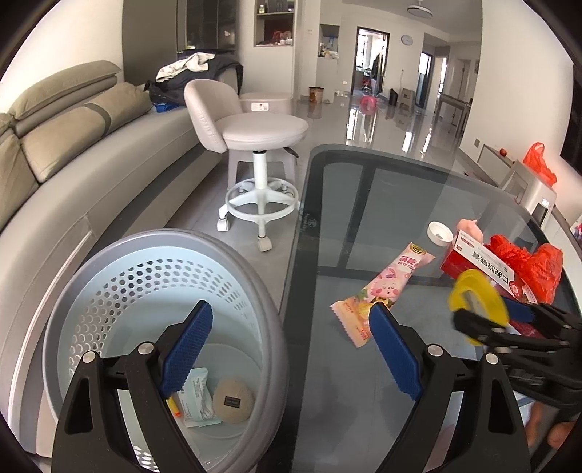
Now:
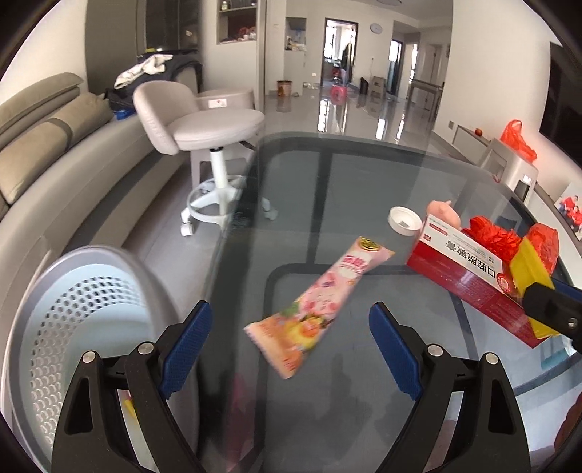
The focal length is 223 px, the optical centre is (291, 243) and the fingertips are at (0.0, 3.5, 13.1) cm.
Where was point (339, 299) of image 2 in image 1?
[399, 287]
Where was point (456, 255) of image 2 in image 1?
[480, 263]
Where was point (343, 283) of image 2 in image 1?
[402, 275]
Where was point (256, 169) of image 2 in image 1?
[307, 177]
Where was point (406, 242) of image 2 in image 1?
[440, 251]
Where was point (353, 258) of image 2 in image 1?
[408, 258]
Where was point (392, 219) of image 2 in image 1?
[430, 231]
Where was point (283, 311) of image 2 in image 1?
[357, 295]
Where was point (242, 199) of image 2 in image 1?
[309, 203]
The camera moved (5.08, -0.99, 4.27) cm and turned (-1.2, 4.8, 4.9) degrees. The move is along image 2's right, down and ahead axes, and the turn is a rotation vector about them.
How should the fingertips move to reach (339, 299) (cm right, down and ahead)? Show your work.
In image 1: (399, 287)
Lens distortion: too large to triangulate
Estimated depth ≈ 14.2 cm
Right of the camera ≈ 3.2 cm
Down from the camera ≈ 3.7 cm
From the fingertips = (right, down, depth) - fingertips = (3.2, 3.7, 14.2) - (0.0, 3.5, 13.1) = (3.2, 0.2, 1.1) cm
Between the fingers? maybe
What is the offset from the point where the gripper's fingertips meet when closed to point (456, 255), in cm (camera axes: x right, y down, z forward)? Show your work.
In image 1: (480, 263)
Lens distortion: too large to triangulate
Estimated depth ≈ 15.7 cm
Right of the camera ≈ 14.6 cm
Down from the camera ≈ 1.1 cm
From the fingertips = (right, down, depth) - fingertips = (14.6, 1.1, 15.7) - (0.0, 3.5, 13.1) = (14.6, -2.4, 2.6) cm
Between the fingers? no
